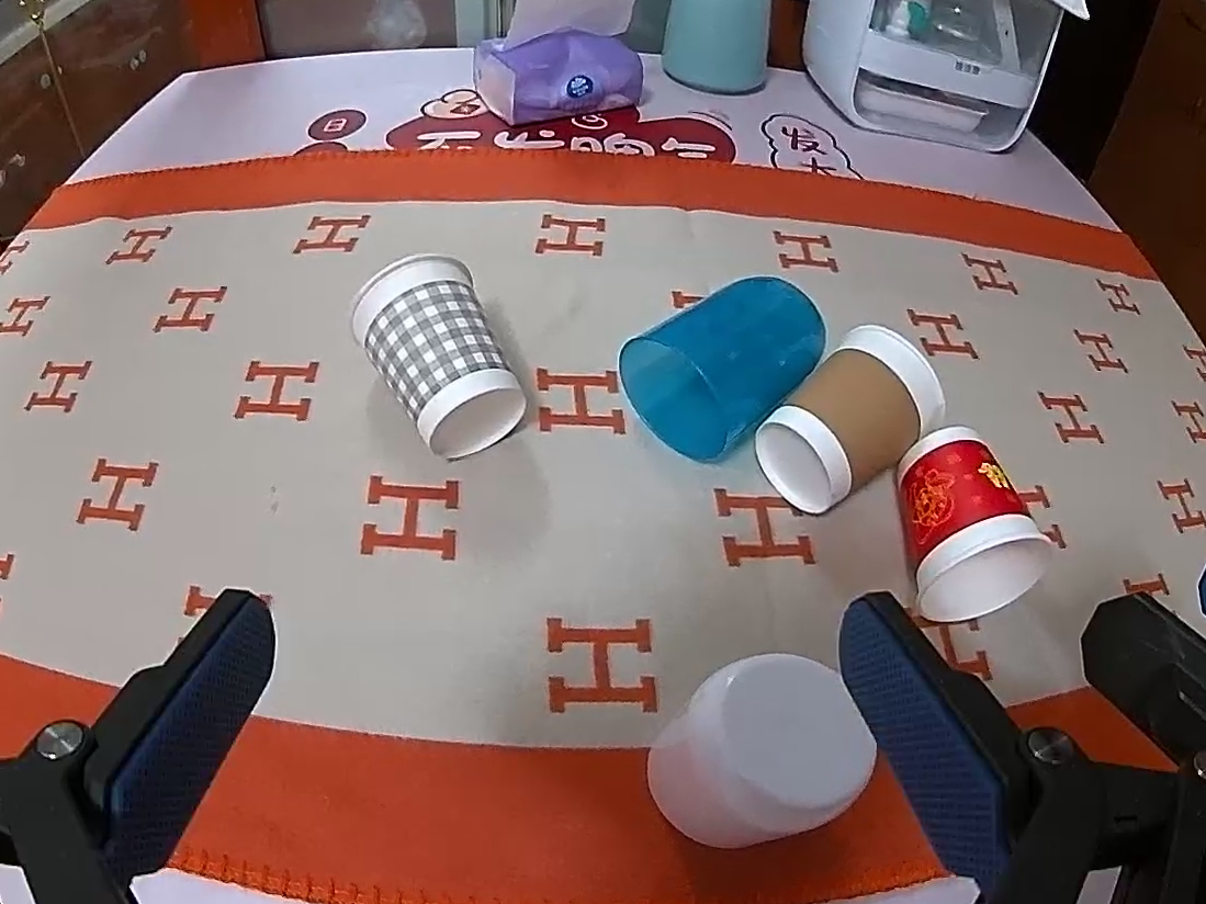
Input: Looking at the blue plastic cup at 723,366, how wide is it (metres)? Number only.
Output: 0.068
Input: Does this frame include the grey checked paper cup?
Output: Yes
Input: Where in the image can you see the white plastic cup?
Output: 762,750
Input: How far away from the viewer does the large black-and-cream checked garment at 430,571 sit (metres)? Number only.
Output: Large black-and-cream checked garment not found
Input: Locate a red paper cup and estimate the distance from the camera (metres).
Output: 970,520, 0.251 metres
